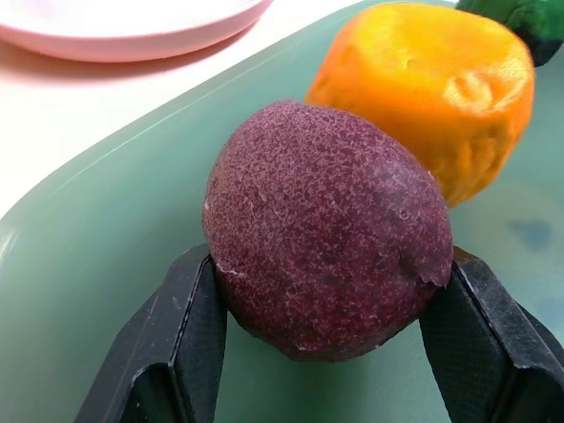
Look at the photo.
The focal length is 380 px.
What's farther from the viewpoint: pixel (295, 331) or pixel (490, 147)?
Pixel (490, 147) is more distant.
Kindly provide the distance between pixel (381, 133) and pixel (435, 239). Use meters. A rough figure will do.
Just about 0.03m.
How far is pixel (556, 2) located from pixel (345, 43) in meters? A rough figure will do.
0.12m or so.
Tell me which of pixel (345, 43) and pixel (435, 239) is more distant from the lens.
Pixel (345, 43) lies farther out.
